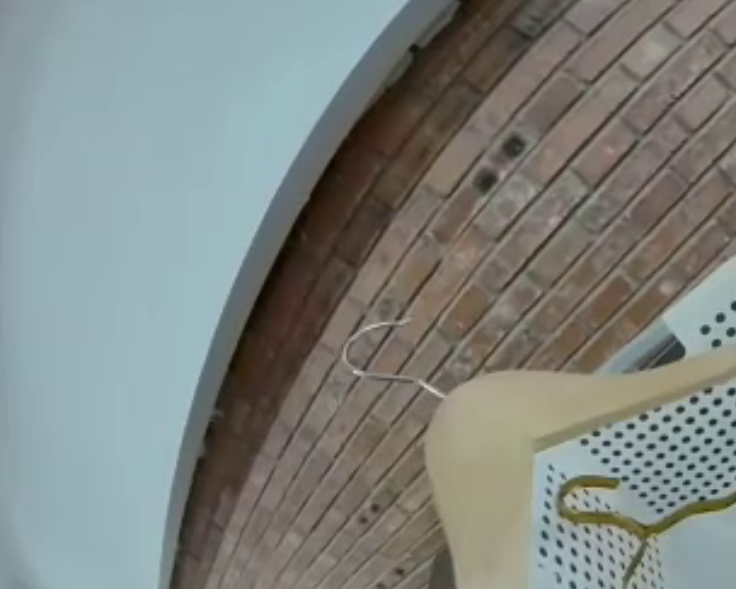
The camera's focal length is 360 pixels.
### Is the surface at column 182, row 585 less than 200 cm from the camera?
Yes

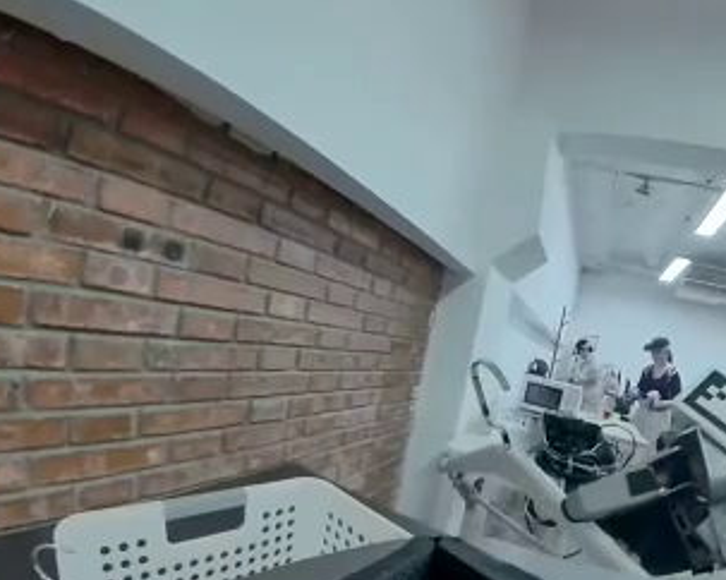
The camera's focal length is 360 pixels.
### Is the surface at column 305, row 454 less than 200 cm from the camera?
Yes

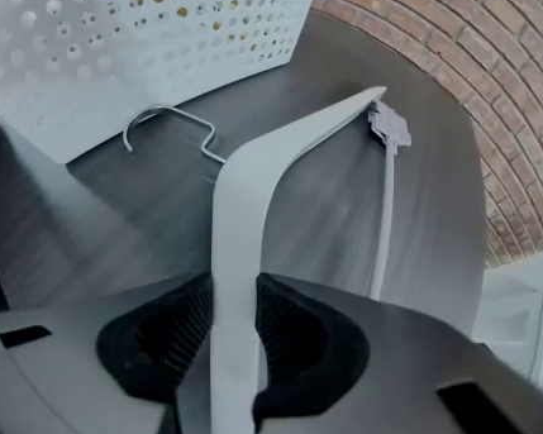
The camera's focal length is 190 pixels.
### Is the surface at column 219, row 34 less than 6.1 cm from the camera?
No

